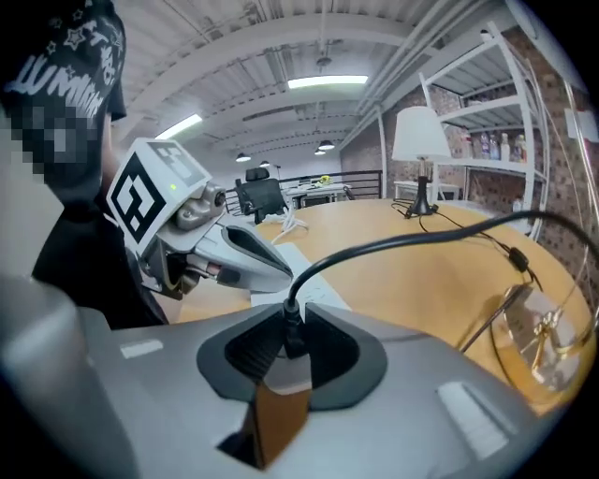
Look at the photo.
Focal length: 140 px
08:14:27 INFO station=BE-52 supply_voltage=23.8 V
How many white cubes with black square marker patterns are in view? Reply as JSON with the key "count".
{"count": 1}
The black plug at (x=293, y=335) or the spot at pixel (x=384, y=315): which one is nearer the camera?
black plug at (x=293, y=335)
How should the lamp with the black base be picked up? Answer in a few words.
By its base, not the shade
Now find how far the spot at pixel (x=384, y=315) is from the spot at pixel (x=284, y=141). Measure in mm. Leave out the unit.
5703
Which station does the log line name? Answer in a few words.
Station BE-52
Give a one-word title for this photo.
Workshop
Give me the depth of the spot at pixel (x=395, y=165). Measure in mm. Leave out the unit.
2444
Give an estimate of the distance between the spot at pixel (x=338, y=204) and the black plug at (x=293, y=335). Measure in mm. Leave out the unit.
673
